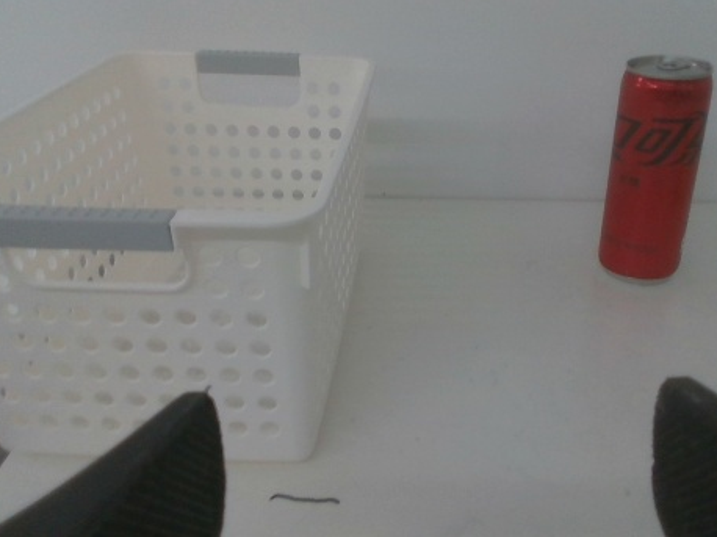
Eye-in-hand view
Input: How far back from the lens is the dustbin? Answer in a sentence.
Output: The dustbin sits about 28.6 centimetres away.
Input: how wide would u say the can is
Answer in a sentence.
Output: It measures about 5.3 centimetres.
Input: Give the true size of the can along its longest axis. Answer in a sentence.
Output: It comes to about 15.1 centimetres.
Input: how far is it the can at (x=658, y=168) to the dustbin at (x=306, y=271)
Tell me briefly.
Output: About 26.8 centimetres, straight-line.
